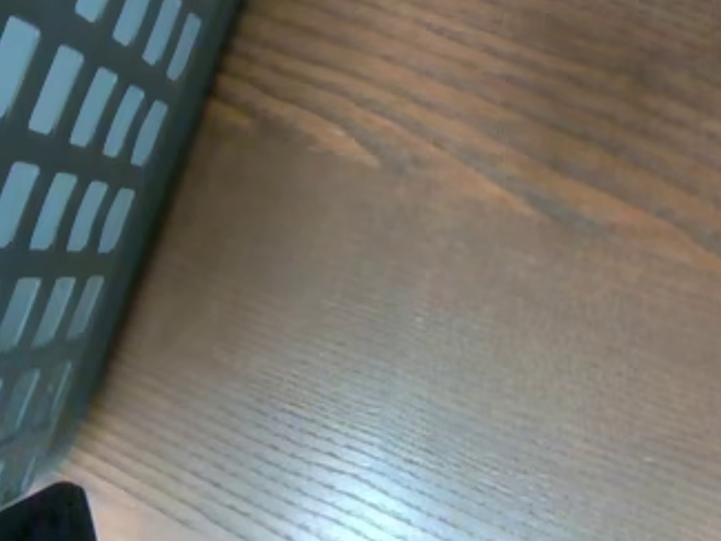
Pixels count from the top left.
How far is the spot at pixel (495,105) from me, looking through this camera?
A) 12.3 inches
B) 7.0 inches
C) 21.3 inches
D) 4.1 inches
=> A
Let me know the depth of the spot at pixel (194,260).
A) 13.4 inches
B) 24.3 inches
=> A
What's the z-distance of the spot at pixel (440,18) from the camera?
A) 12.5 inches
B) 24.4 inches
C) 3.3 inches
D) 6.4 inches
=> A
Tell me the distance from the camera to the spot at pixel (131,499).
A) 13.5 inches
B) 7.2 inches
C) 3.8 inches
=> A
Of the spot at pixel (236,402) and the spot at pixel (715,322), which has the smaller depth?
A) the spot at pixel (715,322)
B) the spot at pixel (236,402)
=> A
